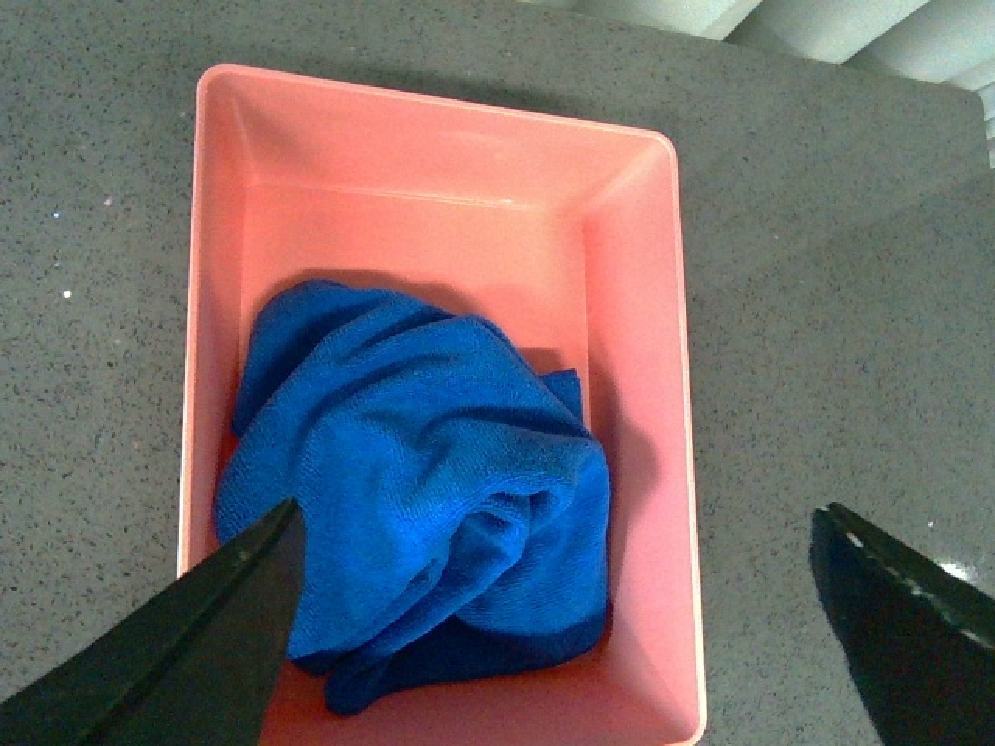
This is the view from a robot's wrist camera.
Q1. Does the towel at column 443, row 467 lie on the left-hand or right-hand side of the gripper? Tell me briefly.
A1. My answer: left.

Q2. Range to the towel at column 443, row 467, in cm? Tell me briefly.
A2. Depth: 31.4 centimeters.

